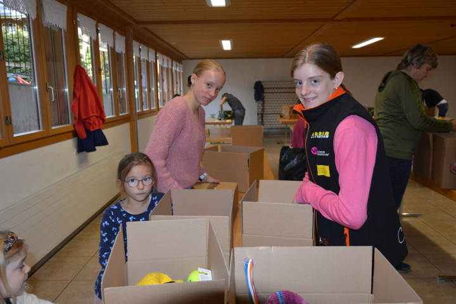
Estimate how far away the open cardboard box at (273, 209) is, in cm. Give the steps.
Edge pixels: (241, 213), (314, 213)
True size ≈ 27.1 cm
Size in pixels = 314 − 241 = 73 px
Focal length ≈ 340 px
Depth = focal length × true size / size in pixels = 340 × 27.1 / 73 = 126.2 cm
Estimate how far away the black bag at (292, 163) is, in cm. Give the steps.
Edge pixels: (293, 147), (293, 180)
True size ≈ 30.5 cm
Size in pixels = 180 − 147 = 33 px
Depth = focal length × true size / size in pixels = 340 × 30.5 / 33 = 314.2 cm
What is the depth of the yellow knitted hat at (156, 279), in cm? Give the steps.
Edge pixels: (136, 284), (182, 280)
True size ≈ 14.0 cm
Size in pixels = √((182 − 136)² + (284 − 280)²) = 46 px
Depth = focal length × true size / size in pixels = 340 × 14.0 / 46 = 103.5 cm
